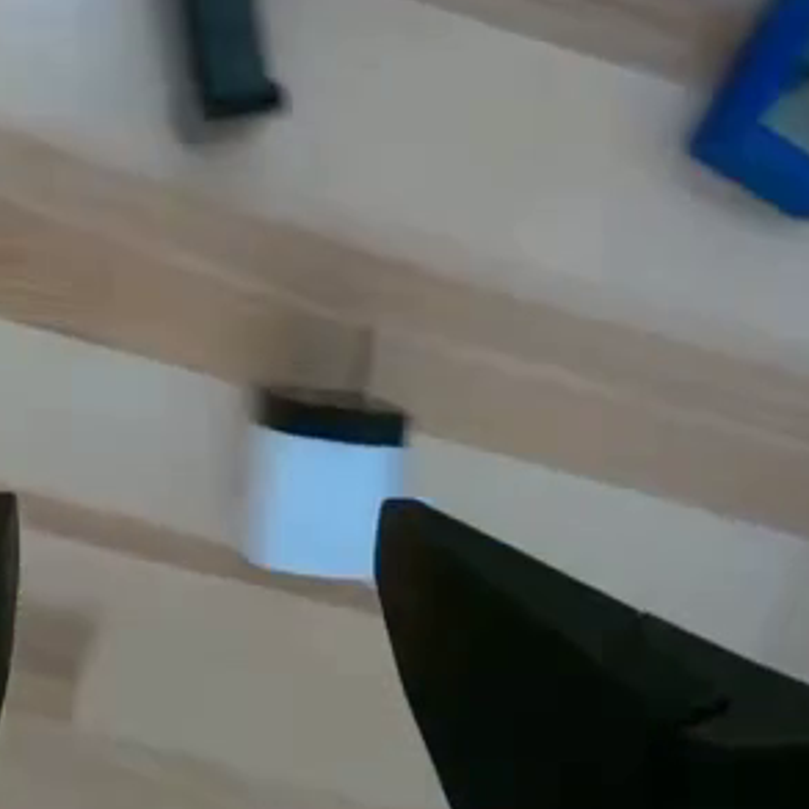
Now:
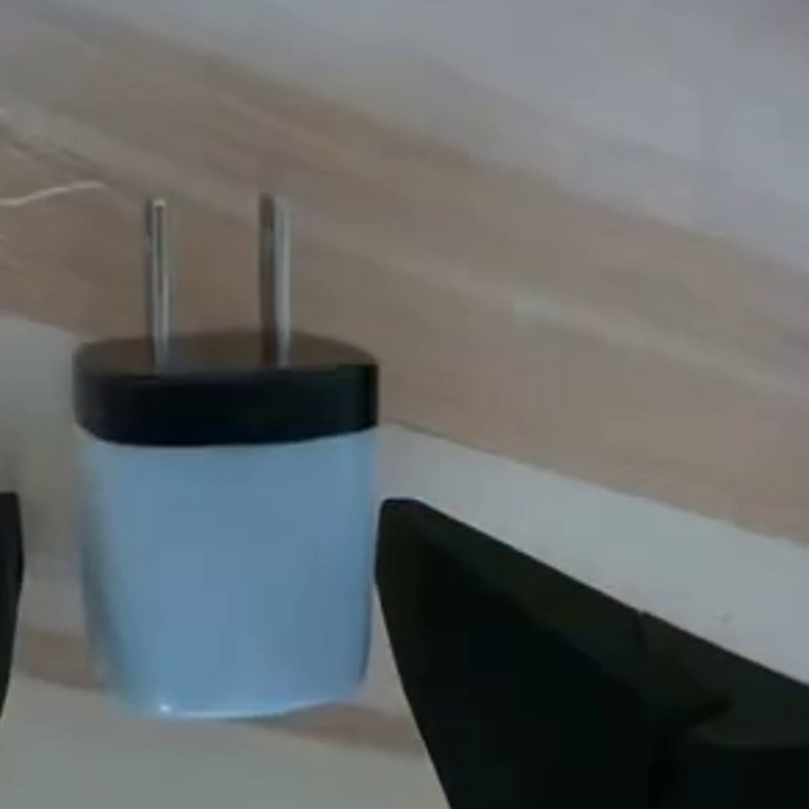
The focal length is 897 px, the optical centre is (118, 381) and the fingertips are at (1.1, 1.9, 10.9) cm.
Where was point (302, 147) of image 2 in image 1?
[381, 286]
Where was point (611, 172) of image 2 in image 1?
[556, 291]
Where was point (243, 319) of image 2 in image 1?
[348, 386]
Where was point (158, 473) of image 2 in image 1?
[305, 456]
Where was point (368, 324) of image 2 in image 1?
[416, 379]
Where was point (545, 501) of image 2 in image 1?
[519, 480]
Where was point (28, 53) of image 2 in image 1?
[231, 243]
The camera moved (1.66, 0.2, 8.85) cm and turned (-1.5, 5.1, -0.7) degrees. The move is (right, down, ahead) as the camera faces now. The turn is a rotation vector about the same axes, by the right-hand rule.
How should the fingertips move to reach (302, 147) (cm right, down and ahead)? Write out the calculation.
Match in image 1: (381, 286)
Lens distortion: small
With the camera's turn undone = (381, 286) rotated by (1.5, -5.1, 0.7) degrees = (298, 267)
Shift in y = 267 - 147 = 120 px
Pixels from centre = 267 - 381 = -114 px
Depth = (focal length * move down - pixels from centre * move ahead) / shift = (897 * 0.2 - (-114) * 8.85) / 120 = (179.4 - (-1008.9)) / 120 = 1188.3 / 120 = 9.9 cm
Right of the camera = (x - centre x) * depth / focal length = (302 - 118) * 9.9 / 897 = 2.0 cm
Down from the camera = (y - centre y) * depth / focal length = (147 - 381) * 9.9 / 897 = -2.6 cm
Offset = (right, down, depth) - fingertips = (2.0, -2.6, 9.9) - (1.1, 1.9, 10.9) = (0.9, -4.5, -1.0) cm
Between the fingers? no
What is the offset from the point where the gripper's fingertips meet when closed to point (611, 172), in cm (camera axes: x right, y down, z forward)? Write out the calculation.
Match in image 1: (556, 291)
Lens distortion: small
With the camera's turn undone = (556, 291) rotated by (1.5, -5.1, 0.7) degrees = (463, 276)
Shift in x = 463 - 611 = -148 px
Pixels from centre = 463 - 118 = 345 px
Depth = (focal length * move right - pixels from centre * move ahead) / shift = (897 * 1.66 - 345 * 8.85) / (-148) = (1489.02 - 3053.25) / (-148) = -1564.23 / (-148) = 10.6 cm
Right of the camera = (x - centre x) * depth / focal length = (611 - 118) * 10.6 / 897 = 5.8 cm
Down from the camera = (y - centre y) * depth / focal length = (172 - 381) * 10.6 / 897 = -2.5 cm
Offset = (right, down, depth) - fingertips = (5.8, -2.5, 10.6) - (1.1, 1.9, 10.9) = (4.7, -4.4, -0.3) cm
Between the fingers? no
